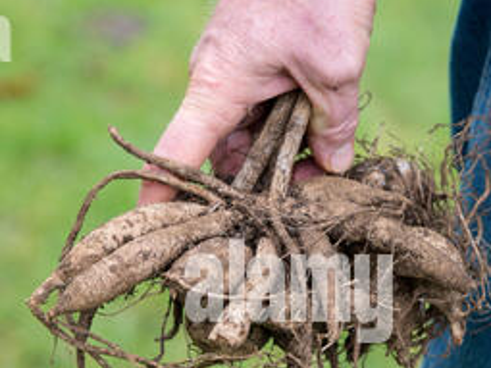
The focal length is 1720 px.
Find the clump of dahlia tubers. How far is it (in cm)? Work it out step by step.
Pixel: (276, 276)
Edge pixels: (29, 303), (484, 245)
Apparent span = √((484 − 29)² + (303 − 245)²) = 459 px
True span ≈ 26.0 cm
Depth = focal length × true span / apparent span = 1720 × 26.0 / 459 = 97.4 cm
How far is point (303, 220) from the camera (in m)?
0.987
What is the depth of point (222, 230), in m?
0.984
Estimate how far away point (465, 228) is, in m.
0.989
